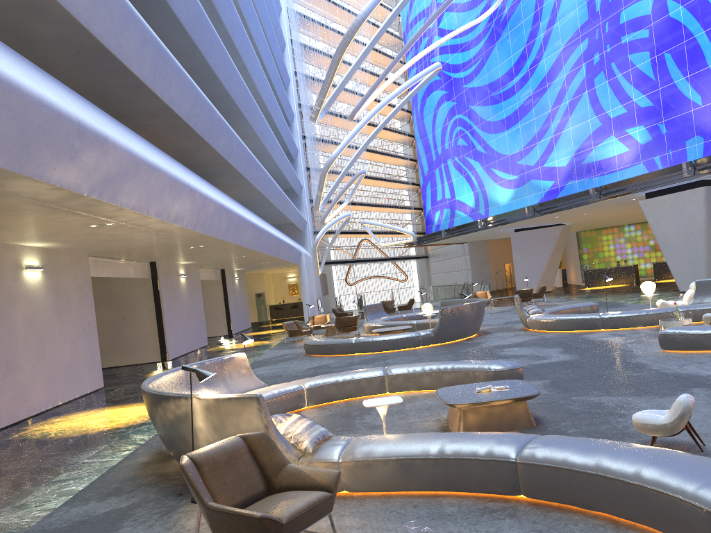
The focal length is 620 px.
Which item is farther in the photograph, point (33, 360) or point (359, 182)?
point (359, 182)

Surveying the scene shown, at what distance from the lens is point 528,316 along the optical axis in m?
17.2

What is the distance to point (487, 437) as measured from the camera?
524cm

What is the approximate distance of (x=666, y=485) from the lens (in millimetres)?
3881

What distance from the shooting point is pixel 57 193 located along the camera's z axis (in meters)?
7.90

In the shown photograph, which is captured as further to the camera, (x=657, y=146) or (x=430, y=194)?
(x=430, y=194)

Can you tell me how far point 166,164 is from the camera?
11.4 m

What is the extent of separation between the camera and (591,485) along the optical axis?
4358 millimetres

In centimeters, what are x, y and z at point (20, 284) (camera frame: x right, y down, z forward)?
(-669, -7, 1229)

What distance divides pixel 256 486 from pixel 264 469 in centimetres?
16

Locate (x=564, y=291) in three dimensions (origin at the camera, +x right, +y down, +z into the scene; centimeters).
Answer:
(1256, 22, 3692)

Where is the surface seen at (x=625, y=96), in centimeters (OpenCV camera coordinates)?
(1132, -803, 2582)

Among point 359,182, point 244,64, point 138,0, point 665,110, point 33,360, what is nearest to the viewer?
point 33,360

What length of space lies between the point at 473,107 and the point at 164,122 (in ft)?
84.4

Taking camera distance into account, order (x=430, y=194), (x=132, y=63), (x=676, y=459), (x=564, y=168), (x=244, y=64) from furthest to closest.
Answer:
(x=430, y=194), (x=564, y=168), (x=244, y=64), (x=132, y=63), (x=676, y=459)

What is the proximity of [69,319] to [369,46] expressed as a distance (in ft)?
54.1

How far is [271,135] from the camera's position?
2860 centimetres

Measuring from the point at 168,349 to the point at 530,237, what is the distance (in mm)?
24705

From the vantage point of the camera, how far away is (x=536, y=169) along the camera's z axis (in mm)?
32407

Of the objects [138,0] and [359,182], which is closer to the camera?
[138,0]

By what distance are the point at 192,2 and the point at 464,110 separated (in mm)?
26686

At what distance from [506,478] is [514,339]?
11.2 metres

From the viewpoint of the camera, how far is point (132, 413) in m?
11.2
